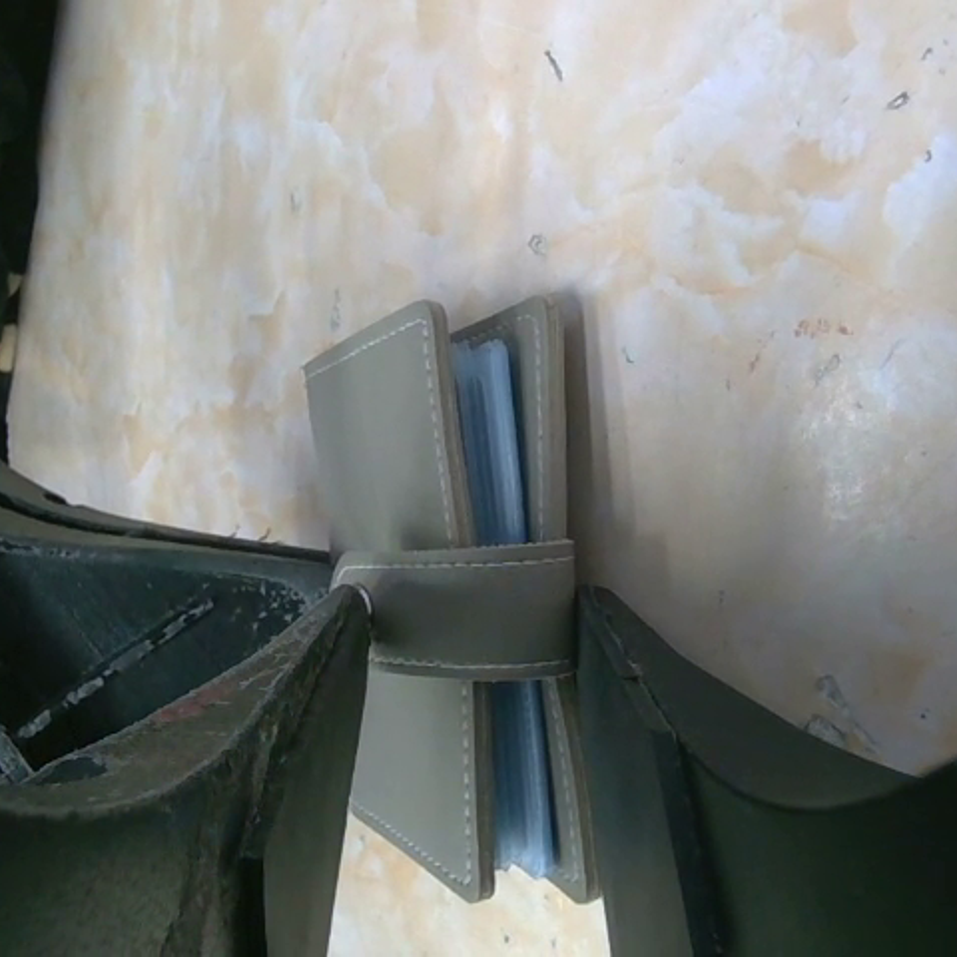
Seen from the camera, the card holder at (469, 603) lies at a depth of 5.5 inches.
